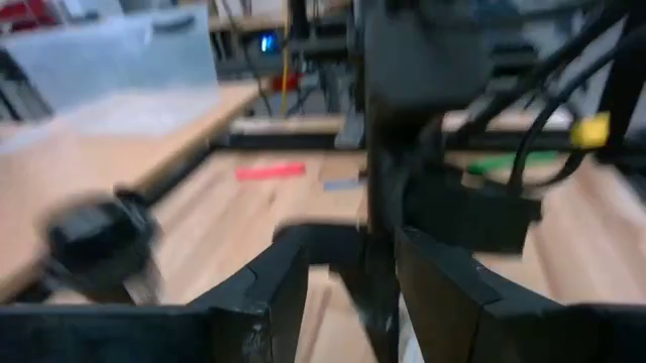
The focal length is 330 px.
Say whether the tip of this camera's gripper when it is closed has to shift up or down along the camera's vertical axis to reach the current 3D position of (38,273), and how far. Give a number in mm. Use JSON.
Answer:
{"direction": "down", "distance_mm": 105}

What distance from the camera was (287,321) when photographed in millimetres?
74

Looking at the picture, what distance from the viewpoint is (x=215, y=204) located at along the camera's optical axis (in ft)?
1.850

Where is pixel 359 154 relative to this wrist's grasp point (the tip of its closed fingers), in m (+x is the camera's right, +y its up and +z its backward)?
(0.056, 0.076, -0.525)

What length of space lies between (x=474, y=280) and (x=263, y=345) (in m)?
0.044

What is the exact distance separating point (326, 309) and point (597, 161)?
0.482m

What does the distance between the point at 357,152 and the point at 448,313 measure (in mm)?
578

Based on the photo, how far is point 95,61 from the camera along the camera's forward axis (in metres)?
0.665

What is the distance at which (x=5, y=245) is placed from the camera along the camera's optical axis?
1.601 ft

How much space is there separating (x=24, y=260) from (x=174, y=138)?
366 mm

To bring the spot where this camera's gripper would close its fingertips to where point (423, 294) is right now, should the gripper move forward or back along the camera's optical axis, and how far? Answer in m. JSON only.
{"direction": "back", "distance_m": 0.027}

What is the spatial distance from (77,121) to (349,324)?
81.5cm

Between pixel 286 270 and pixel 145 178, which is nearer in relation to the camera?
pixel 286 270

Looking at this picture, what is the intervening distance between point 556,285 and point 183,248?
471mm

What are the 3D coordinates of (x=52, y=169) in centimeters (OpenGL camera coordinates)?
(-59.9, 3.1, -70.8)

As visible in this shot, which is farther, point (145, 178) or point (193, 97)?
point (193, 97)

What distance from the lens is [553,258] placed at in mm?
364

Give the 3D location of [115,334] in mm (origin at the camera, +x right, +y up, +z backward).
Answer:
(-23, -16, -35)

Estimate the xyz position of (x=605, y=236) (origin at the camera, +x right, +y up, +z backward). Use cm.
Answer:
(32.6, -6.1, -37.6)

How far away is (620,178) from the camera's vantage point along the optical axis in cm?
46.1

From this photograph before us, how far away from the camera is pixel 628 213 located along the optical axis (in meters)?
0.400

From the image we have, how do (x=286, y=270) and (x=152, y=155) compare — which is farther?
(x=152, y=155)

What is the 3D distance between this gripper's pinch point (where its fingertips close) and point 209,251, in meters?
0.405

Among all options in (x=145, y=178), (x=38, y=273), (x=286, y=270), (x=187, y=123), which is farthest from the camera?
(x=187, y=123)

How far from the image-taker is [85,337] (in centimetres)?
3.5

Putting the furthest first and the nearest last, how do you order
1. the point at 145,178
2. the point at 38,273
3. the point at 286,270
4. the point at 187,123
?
the point at 187,123
the point at 145,178
the point at 38,273
the point at 286,270

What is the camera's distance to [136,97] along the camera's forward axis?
0.709m
